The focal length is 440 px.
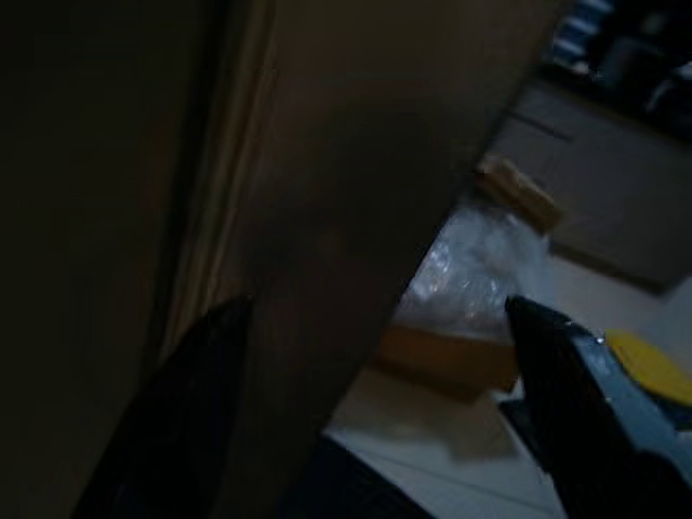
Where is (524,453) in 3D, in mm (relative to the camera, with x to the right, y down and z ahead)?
(367, 410, 939)

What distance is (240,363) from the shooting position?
10.3cm

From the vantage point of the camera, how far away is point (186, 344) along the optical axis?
0.086 m

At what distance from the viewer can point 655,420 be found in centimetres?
6.8

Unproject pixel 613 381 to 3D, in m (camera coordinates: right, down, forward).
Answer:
(0.043, 0.020, 0.073)

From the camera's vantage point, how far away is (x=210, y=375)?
82 mm

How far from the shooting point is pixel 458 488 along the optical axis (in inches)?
34.71

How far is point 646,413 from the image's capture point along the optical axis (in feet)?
0.225

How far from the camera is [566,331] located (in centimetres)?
8.2

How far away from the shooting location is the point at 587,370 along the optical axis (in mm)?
75

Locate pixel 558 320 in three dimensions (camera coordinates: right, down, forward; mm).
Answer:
(40, 12, 86)

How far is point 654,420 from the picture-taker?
0.068m
